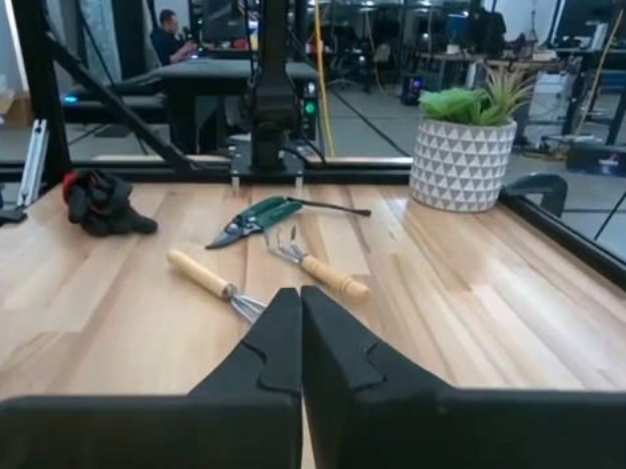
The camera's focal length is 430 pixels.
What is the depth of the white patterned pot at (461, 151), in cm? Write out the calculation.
Actual span ≈ 12.0 cm
Opposite edges: (453, 211), (467, 127)
Span in pixels = sqrt((467 - 453)^2 + (211 - 127)^2) = 85 px
Distance from the camera = focal length * actual span / span in pixels = 430 * 12.0 / 85 = 60.7 cm
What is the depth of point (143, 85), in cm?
129.3
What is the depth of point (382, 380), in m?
0.06
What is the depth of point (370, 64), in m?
6.29
